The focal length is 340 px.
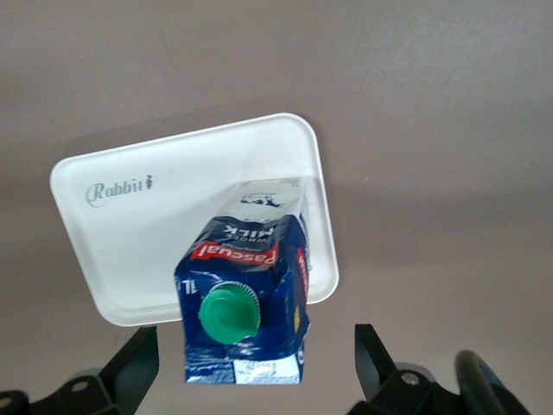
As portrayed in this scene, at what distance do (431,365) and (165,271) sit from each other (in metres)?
0.352

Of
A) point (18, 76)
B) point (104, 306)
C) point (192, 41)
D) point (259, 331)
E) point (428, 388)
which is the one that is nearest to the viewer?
point (428, 388)

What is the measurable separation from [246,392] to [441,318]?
27.1 cm

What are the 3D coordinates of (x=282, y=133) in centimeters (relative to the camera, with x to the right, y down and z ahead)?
(0.4, -7.8, 34.8)

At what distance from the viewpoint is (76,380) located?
0.104 m

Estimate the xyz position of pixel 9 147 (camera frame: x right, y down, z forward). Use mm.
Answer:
(-311, -71, 382)

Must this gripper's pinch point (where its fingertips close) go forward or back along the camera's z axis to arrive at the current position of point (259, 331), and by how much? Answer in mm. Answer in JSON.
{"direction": "forward", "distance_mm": 20}

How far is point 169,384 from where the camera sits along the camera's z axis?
1.505ft

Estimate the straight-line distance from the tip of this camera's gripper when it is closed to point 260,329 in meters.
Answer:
0.021

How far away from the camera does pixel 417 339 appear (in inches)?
16.06

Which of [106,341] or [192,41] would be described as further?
[106,341]

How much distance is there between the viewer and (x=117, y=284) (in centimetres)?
41.8

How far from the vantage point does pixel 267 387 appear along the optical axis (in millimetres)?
447

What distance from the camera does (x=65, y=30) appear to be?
1.123 ft

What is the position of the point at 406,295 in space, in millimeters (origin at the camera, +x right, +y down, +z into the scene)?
(151, 102, 393)

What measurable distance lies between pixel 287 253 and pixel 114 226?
27.7 cm

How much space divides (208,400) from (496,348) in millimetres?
380

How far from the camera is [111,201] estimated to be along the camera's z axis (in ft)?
1.268

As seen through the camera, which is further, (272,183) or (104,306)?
(104,306)

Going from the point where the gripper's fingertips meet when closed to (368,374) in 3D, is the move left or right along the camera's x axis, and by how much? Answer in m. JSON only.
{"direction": "right", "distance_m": 0.045}

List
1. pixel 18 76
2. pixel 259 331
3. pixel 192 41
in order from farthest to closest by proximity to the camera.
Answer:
pixel 18 76 → pixel 192 41 → pixel 259 331

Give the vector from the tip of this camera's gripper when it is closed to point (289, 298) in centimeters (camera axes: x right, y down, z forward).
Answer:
(1.7, -1.0, 2.2)

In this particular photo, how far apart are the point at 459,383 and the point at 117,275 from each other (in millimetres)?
402

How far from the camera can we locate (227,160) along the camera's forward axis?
14.24 inches

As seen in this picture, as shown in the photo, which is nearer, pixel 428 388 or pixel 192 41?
pixel 428 388

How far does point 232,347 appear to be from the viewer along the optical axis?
0.611 ft

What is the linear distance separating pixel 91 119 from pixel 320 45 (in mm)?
259
